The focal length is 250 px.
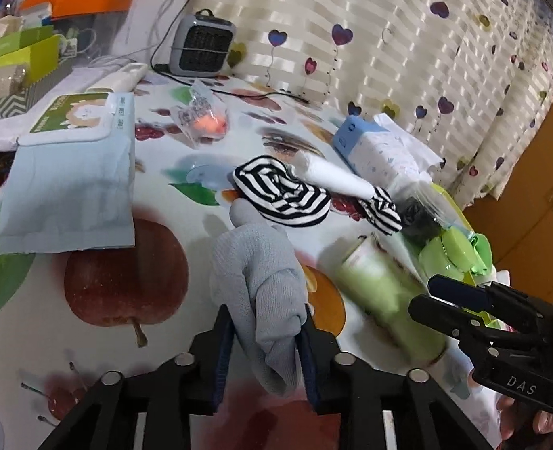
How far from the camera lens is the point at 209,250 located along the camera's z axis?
165mm

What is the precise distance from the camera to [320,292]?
0.576 ft

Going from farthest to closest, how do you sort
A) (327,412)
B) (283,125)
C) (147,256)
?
(283,125) > (147,256) > (327,412)

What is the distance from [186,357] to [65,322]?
0.088m

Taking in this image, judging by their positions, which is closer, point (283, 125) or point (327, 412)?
point (327, 412)

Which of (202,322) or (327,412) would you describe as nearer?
(327,412)

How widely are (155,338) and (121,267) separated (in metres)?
0.050

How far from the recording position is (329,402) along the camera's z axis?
0.060m

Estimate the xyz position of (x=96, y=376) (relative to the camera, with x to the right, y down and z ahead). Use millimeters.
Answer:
(-91, 75, 83)

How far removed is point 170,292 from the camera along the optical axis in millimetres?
134

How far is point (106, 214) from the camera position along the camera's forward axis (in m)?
0.108

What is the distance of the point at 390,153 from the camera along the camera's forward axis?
0.950 feet

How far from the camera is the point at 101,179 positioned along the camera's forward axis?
10.6 cm

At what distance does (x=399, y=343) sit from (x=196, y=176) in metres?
0.220

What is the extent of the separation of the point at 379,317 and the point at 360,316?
0.015 metres

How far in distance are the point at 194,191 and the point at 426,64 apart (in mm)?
784

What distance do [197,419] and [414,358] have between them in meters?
0.162

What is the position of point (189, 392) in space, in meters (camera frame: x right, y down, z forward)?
(-0.026, 0.051, 0.060)

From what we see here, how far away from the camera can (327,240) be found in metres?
0.219

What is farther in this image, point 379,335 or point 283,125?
point 283,125

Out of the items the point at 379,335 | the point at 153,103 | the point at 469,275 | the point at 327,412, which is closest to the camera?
the point at 327,412

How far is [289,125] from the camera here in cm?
37.9

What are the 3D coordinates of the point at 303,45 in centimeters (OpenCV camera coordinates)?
(7.4, -45.9, 51.0)
